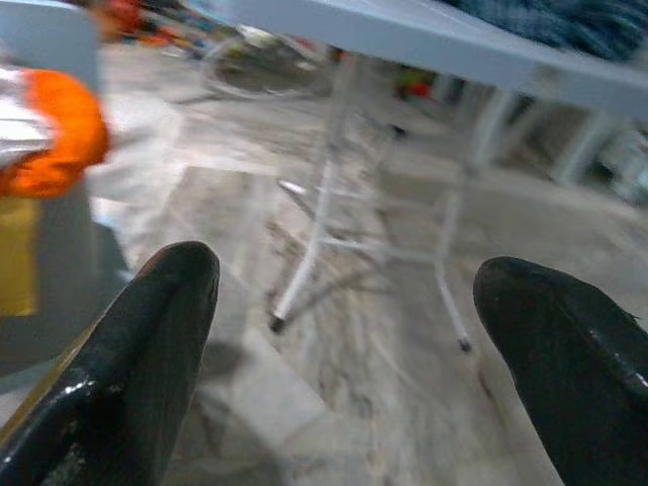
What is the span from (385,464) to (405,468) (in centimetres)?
4.3

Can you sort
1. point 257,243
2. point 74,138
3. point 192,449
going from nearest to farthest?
point 74,138 < point 192,449 < point 257,243

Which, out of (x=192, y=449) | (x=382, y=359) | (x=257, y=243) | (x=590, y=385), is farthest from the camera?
(x=257, y=243)

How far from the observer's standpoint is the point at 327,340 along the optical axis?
1009 millimetres

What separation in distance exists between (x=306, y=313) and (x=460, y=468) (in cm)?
48.6

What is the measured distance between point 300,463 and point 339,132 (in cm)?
71.1

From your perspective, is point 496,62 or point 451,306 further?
point 451,306

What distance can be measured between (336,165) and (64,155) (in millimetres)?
660

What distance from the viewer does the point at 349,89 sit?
814mm

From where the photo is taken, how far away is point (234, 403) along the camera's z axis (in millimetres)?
861

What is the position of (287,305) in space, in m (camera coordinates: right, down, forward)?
(-0.094, 0.157, 1.008)

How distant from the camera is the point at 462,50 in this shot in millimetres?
466

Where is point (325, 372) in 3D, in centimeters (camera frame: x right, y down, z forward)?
(0.0, 30.3, 94.9)

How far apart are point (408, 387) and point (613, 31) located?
774mm

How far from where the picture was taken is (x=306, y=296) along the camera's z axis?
109.9 centimetres

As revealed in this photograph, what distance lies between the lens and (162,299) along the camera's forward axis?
0.225ft

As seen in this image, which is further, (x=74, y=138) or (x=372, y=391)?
(x=372, y=391)

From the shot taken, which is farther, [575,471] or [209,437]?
[209,437]

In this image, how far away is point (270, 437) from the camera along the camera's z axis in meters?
0.83

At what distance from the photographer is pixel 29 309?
1.397ft

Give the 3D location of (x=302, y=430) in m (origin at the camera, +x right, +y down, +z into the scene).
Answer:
(-0.048, 0.394, 0.849)

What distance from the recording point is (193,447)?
0.80 metres

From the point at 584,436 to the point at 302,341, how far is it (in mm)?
960
